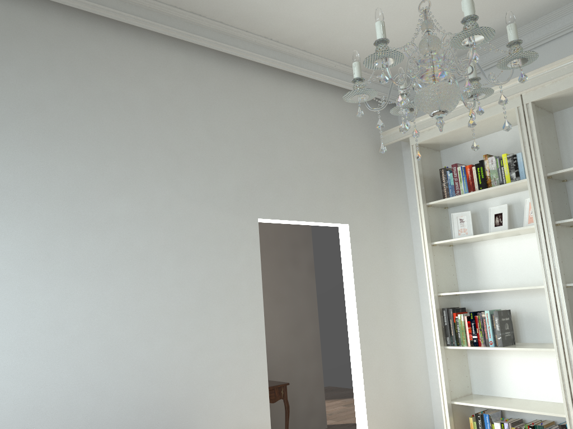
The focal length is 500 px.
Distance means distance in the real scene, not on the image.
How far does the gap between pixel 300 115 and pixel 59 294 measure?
2.23 meters

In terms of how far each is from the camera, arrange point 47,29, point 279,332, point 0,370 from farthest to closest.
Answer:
point 279,332 > point 47,29 > point 0,370

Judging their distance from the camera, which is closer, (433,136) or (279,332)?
(433,136)

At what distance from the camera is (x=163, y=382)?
2874mm

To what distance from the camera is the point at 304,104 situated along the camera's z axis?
158 inches

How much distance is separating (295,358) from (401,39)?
3474 mm

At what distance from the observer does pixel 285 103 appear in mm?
3885

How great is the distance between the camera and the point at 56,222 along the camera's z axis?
2.68 m

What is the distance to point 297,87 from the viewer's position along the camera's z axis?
4.00 meters

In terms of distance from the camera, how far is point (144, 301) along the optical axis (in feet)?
9.51

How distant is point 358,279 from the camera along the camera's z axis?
13.2 ft

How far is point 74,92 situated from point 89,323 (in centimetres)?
132

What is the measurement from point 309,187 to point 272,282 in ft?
6.25

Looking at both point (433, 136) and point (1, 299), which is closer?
point (1, 299)

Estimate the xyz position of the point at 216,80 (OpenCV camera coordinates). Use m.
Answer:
(-0.50, -0.95, 3.52)

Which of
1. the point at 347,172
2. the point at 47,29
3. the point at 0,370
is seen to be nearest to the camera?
the point at 0,370

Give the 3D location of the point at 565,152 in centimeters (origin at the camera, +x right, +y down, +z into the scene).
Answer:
(200, -44, 355)

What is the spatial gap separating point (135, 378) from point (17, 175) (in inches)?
50.0

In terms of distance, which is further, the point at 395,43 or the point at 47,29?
the point at 395,43

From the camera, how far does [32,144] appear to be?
8.79 feet

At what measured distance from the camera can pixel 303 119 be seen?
3973 millimetres

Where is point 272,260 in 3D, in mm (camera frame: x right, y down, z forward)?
(-159, 510, 5544)

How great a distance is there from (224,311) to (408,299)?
1.87 m
